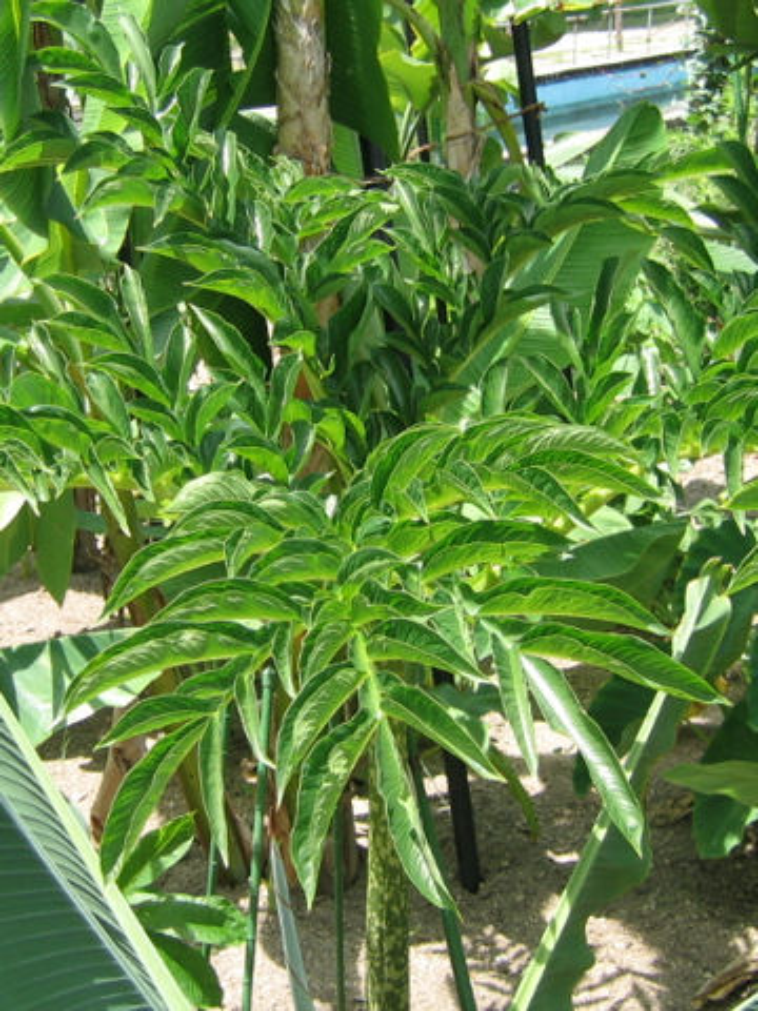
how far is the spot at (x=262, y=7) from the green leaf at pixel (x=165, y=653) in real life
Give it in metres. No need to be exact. 2.2
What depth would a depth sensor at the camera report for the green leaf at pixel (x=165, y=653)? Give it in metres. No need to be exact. 3.4
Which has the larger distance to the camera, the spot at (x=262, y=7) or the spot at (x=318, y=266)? spot at (x=262, y=7)
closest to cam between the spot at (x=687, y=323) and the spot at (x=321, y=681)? spot at (x=321, y=681)
